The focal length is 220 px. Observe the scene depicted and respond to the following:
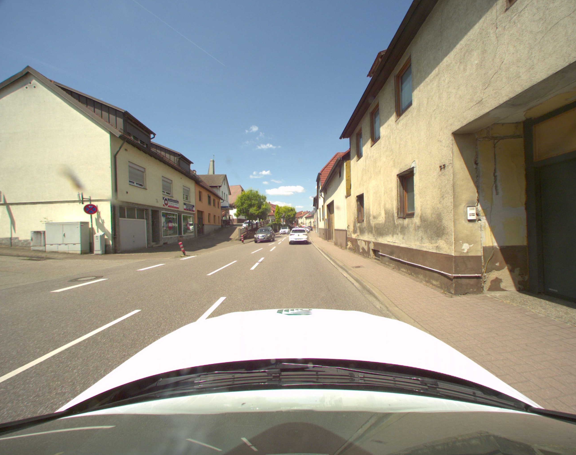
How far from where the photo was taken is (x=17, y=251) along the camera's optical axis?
1230 centimetres

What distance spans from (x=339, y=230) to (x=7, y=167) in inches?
799

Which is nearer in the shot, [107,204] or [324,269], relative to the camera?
[324,269]

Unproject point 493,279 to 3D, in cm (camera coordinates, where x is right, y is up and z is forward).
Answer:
(392, -97, 407)

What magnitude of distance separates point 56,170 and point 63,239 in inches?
163

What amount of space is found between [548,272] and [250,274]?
6.87m

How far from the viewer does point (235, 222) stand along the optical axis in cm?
5636

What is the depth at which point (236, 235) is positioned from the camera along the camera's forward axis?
3095cm

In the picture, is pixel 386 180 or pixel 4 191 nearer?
pixel 386 180

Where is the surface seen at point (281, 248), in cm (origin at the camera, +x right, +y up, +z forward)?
(-43, -151, 1589)

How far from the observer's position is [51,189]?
12.9 metres

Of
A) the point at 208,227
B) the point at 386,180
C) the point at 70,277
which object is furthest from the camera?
the point at 208,227

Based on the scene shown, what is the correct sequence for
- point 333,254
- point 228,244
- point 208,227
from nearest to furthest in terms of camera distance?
point 333,254, point 228,244, point 208,227

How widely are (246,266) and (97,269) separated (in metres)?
6.39

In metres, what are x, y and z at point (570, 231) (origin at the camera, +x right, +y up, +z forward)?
(4.52, -0.06, 3.39)

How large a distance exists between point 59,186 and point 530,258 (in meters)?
20.1

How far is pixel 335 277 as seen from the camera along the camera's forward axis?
254 inches

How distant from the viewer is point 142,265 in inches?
402

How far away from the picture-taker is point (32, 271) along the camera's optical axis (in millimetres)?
8536

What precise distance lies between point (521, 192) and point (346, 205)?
814cm

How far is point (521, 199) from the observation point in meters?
4.02

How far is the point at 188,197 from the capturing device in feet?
79.2

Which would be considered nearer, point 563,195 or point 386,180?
point 563,195
